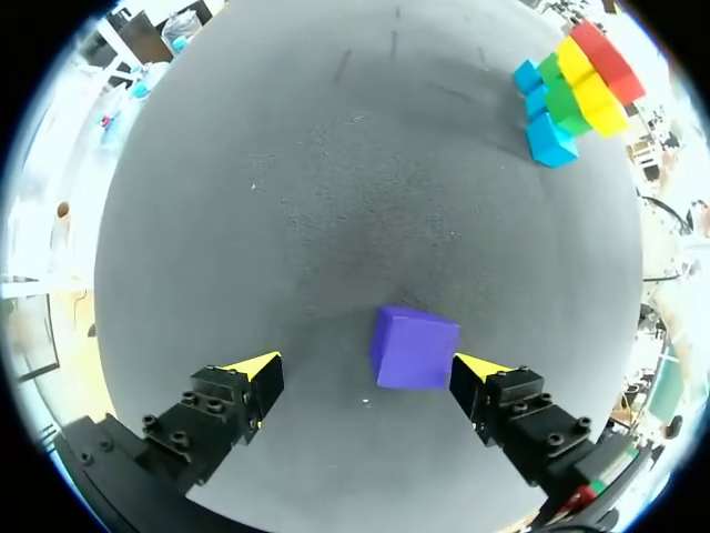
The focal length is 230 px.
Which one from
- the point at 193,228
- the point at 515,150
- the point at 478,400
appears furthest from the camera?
the point at 515,150

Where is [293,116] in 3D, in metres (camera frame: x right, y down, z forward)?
(-0.042, -0.091, 0.110)

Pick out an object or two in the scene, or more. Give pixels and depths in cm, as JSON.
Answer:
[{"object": "dark table", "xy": [334, 200], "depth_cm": 11.4}, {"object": "purple cube", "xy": [413, 348], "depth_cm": 8.8}]

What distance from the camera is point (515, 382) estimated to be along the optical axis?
6.1cm

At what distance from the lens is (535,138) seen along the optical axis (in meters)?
0.121

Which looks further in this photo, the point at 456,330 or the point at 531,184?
the point at 531,184

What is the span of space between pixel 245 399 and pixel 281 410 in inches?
2.19

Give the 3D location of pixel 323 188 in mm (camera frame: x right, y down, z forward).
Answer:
(-22, -43, 113)

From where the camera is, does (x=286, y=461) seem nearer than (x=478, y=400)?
No

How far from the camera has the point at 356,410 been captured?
4.56 inches

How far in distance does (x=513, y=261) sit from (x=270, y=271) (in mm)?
142

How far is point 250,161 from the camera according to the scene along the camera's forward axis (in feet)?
0.354

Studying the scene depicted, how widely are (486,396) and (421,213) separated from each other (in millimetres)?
93

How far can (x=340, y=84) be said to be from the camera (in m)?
0.113

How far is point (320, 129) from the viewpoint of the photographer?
112mm

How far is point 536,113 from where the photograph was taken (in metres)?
0.117

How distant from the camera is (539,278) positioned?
0.427 feet

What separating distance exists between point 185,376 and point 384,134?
0.623 ft
